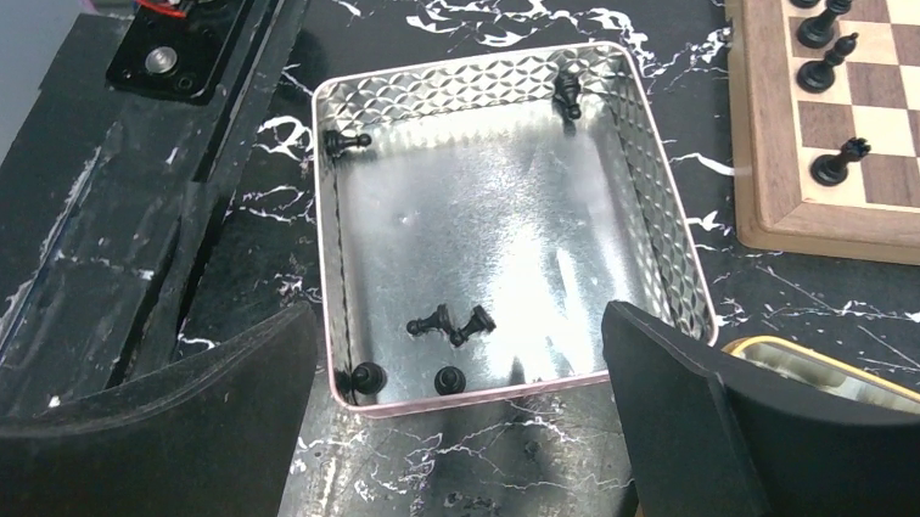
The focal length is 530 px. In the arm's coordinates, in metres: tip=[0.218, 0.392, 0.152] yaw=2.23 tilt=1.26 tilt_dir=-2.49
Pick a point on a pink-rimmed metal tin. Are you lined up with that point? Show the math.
Pink-rimmed metal tin: at (499, 215)
Going straight down, the gripper lands at: (460, 371)
Gap right in the picture ≈ 0.022 m
Gap up in the picture ≈ 0.088 m
Picture right, in the arm's axes = (cos(yaw), sin(yaw)) = (cos(2.23), sin(2.23)) = (-0.612, 0.790)
Picture up, in the arm's axes = (-sin(yaw), cos(yaw)) = (-0.790, -0.612)
Move = gap right × picture right + gap up × picture up = 0.022 × (-0.612, 0.790) + 0.088 × (-0.790, -0.612) = (-0.083, -0.036) m
Target = tip + move = (0.218, 0.392) + (-0.083, -0.036) = (0.135, 0.356) m
Length of the move = √((-0.083)² + (-0.036)²) = 0.090 m
Lined up (within 0.02 m)? 0.090 ≥ 0.02, so no
